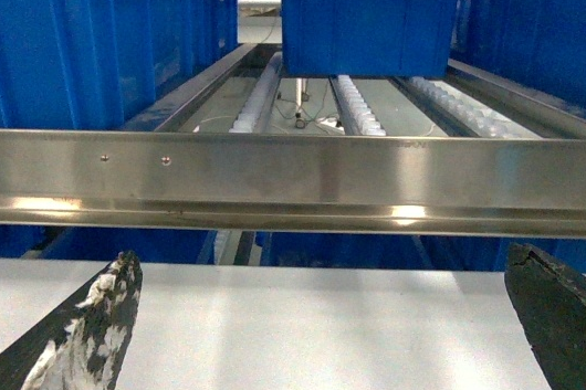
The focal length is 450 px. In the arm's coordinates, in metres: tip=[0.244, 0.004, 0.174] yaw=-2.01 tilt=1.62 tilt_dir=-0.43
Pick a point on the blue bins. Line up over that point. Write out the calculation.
Blue bins: pixel (58, 39)
Where the gripper would land: below the picture
Offset right in the picture ≈ -0.199 m
Offset up in the picture ≈ 0.299 m
Picture right, in the arm's axes = (cos(yaw), sin(yaw)) = (cos(-2.01), sin(-2.01)) = (-0.425, -0.905)
Picture up, in the arm's axes = (-sin(yaw), cos(yaw)) = (0.905, -0.425)
Move = offset right × picture right + offset up × picture up = -0.199 × (-0.425, -0.905) + 0.299 × (0.905, -0.425) = (0.355, 0.053) m
Goal = tip + move = (0.244, 0.004) + (0.355, 0.053) = (0.599, 0.057) m
Distance to move = √(0.355² + 0.053²) = 0.359 m
Already lined up (within 0.02 m)? 0.359 ≥ 0.02, so no
